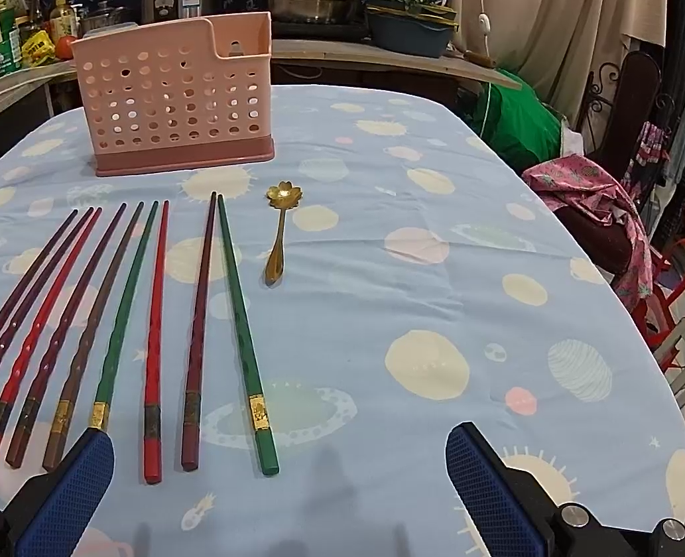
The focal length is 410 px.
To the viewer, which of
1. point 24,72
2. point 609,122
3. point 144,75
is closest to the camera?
point 144,75

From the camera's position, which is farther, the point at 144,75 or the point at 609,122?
the point at 609,122

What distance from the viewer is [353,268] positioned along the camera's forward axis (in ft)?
0.893

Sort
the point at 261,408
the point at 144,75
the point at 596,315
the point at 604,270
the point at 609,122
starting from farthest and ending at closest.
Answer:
the point at 609,122
the point at 604,270
the point at 144,75
the point at 596,315
the point at 261,408

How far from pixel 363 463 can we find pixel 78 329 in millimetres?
181

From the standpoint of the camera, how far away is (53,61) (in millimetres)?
812

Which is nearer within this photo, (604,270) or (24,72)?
(24,72)

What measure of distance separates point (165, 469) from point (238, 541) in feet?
0.155

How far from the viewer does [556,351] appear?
0.234m

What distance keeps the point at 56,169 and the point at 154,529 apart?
414 millimetres

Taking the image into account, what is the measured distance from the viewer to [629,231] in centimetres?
99.6

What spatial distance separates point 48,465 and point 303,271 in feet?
0.624

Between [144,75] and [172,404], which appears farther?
[144,75]

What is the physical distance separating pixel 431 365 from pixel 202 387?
12.1cm

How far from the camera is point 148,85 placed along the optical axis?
313mm

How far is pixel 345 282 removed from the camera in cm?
26.2

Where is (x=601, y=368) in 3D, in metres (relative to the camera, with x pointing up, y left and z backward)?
(-0.053, -0.173, -0.228)

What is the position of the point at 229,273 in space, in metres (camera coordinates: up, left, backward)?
(0.004, 0.072, -0.257)

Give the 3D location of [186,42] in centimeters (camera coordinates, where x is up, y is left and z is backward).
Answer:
(20.9, 12.5, -29.5)

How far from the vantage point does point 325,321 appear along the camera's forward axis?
235mm

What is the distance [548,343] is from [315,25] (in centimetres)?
99.5

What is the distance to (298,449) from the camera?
0.173m

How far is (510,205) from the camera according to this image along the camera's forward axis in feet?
1.226
